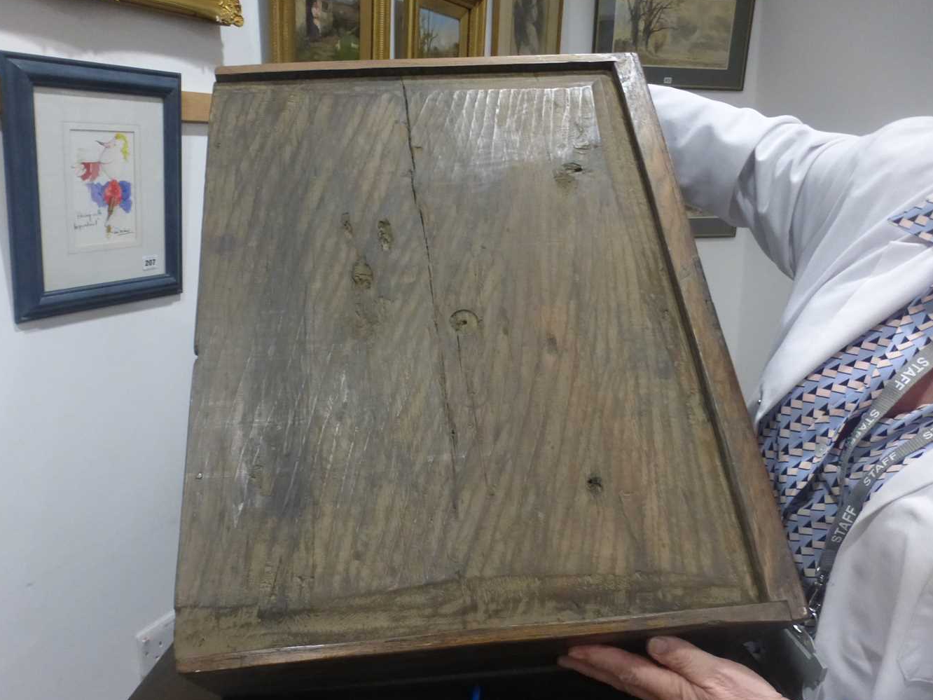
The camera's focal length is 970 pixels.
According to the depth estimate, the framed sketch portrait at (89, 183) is 1529 mm from the camera.
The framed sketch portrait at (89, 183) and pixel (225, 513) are 846 mm apart.
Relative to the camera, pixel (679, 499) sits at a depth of 898 mm.
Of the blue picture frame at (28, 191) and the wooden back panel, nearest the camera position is the wooden back panel.
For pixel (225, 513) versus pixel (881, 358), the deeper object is pixel (881, 358).
